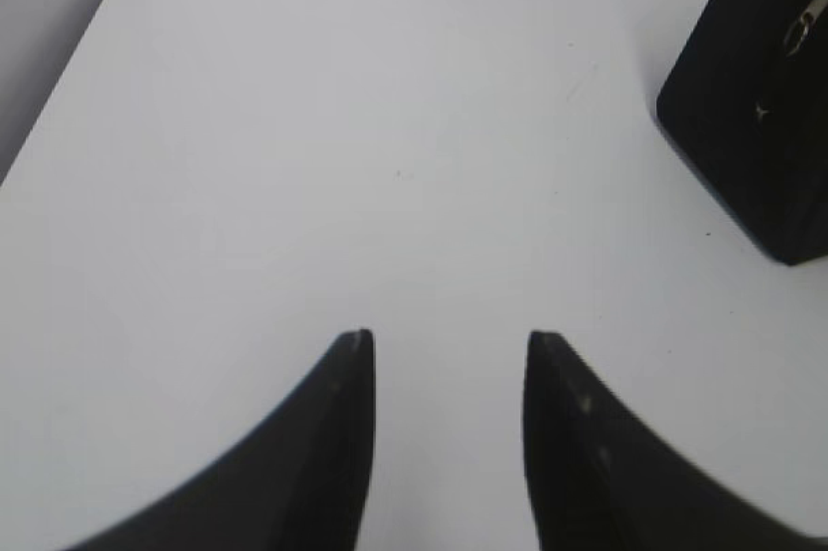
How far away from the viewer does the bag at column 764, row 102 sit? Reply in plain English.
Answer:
Maybe 14.4 inches.
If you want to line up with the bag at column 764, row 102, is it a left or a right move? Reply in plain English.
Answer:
The bag at column 764, row 102? right.
